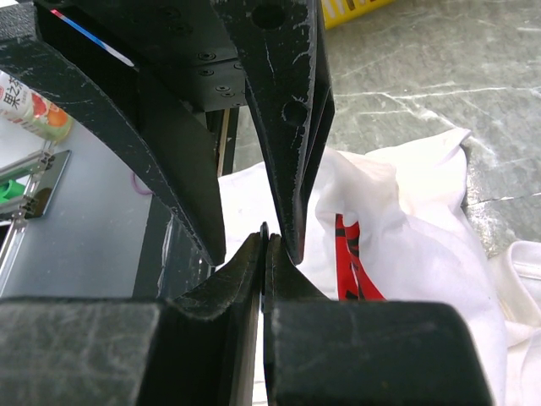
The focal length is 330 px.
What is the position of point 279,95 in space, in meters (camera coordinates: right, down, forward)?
(0.001, -0.031, 0.097)

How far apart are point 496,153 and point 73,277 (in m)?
0.623

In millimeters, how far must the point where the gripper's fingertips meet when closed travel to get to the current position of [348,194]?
79

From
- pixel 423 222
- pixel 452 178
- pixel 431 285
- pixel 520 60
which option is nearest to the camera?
pixel 431 285

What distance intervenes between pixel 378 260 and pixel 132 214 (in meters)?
0.462

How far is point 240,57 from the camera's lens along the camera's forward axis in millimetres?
86

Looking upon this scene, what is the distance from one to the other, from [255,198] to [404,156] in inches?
7.35

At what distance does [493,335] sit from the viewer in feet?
0.626

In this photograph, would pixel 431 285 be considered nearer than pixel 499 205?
Yes

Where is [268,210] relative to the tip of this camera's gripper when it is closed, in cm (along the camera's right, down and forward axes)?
(-0.5, -0.8, 26.5)

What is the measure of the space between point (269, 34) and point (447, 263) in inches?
7.08

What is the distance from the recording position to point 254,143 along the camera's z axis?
479 millimetres

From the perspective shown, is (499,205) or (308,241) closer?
(499,205)

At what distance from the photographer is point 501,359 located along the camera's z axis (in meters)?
0.187

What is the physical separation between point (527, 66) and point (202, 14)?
1.236 ft

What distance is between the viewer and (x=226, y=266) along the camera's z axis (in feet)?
0.337

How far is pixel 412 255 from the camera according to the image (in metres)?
0.194

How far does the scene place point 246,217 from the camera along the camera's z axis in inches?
16.77

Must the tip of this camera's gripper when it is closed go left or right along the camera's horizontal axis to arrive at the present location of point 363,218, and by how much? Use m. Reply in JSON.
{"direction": "right", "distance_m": 0.054}

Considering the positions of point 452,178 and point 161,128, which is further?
point 452,178

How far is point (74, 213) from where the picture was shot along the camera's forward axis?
631 millimetres

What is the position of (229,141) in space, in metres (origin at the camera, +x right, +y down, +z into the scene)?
(-0.072, -0.091, 0.507)

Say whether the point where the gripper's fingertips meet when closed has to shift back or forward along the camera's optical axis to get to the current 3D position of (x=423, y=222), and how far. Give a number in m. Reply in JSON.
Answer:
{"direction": "forward", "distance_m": 0.075}

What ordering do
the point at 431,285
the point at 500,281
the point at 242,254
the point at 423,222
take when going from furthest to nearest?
the point at 500,281
the point at 423,222
the point at 431,285
the point at 242,254

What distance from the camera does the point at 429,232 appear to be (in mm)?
215

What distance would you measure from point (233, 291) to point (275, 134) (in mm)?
52

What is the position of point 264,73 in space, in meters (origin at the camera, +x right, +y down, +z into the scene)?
(-0.004, -0.035, 0.090)
